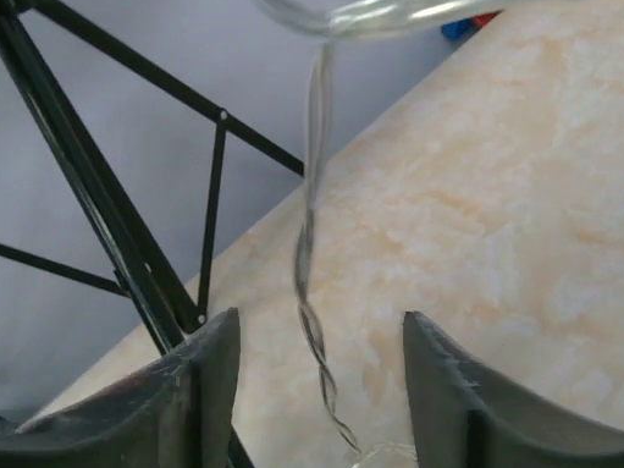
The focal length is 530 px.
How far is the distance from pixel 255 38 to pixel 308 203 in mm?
152

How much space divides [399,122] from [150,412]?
41.9 cm

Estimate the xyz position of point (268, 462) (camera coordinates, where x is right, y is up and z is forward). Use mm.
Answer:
(-24, -128, 292)

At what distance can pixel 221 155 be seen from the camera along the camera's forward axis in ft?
1.426

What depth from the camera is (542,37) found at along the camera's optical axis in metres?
0.450

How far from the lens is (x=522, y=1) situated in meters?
0.501

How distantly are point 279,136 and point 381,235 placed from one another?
17.4 centimetres

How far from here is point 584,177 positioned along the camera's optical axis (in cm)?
32.1

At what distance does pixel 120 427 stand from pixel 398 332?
0.830ft

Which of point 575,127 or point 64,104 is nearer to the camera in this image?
point 64,104

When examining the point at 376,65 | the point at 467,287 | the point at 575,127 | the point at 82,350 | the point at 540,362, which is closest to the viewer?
the point at 540,362

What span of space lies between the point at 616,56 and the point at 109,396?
424 mm

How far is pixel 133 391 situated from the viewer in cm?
8.9

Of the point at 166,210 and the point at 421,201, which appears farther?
the point at 166,210

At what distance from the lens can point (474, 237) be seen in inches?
13.07

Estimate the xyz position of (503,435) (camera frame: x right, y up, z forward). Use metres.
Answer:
(0.025, -0.026, 0.066)

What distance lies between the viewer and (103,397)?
0.088 metres

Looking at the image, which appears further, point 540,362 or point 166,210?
point 166,210

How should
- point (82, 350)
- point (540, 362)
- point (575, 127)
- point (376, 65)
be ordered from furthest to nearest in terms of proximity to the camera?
point (376, 65) > point (82, 350) > point (575, 127) > point (540, 362)

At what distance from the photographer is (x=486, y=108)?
1.375 feet

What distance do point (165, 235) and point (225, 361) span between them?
372 mm

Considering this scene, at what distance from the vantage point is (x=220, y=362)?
11.2cm

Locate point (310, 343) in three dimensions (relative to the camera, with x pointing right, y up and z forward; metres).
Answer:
(0.000, -0.071, 0.337)
